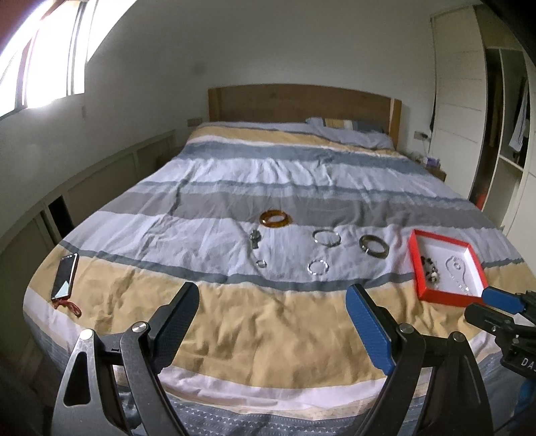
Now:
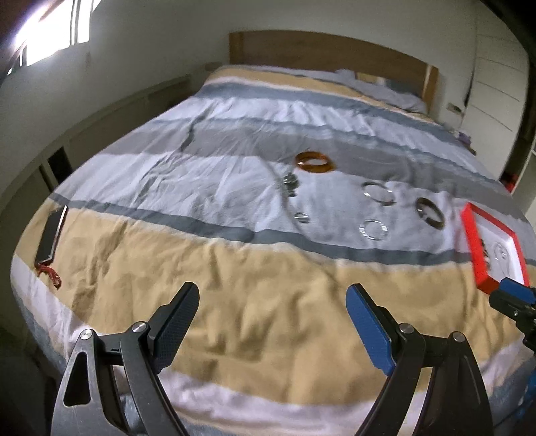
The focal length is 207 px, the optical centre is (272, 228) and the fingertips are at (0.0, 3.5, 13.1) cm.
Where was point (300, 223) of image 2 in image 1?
[260, 267]
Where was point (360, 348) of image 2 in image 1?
[301, 348]
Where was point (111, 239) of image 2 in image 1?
[123, 282]
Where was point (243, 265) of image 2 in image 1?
[219, 298]
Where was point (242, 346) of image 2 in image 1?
[219, 349]
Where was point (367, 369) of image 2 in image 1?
[306, 362]
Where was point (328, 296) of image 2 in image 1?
[276, 315]
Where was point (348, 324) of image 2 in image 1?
[291, 332]
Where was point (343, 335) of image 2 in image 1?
[287, 340]
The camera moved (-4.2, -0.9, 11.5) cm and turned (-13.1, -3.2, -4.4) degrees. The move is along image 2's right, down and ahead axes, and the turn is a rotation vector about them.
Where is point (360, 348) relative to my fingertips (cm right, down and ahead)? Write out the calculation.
Same point in image 1: (301, 348)
Lens distortion: too large to triangulate
Estimated depth ~ 16.2 cm
Right of the camera ~ 8.5 cm
Down from the camera ~ 11.6 cm
Offset = (right, down, depth) - fingertips = (8.5, 11.6, 16.2) - (0.0, 3.5, 13.1) = (8.5, 8.1, 3.1) cm
Would the fingertips close on that exact spot? no
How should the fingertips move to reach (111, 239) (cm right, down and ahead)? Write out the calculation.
Same point in image 1: (123, 282)
Lens distortion: too large to triangulate
Estimated depth ~ 24.3 cm
Right of the camera ~ -24.4 cm
Down from the camera ~ 1.7 cm
Offset = (right, down, depth) - fingertips = (-24.4, 1.7, 24.3) - (0.0, 3.5, 13.1) = (-24.4, -1.8, 11.2) cm
Would the fingertips close on that exact spot? no
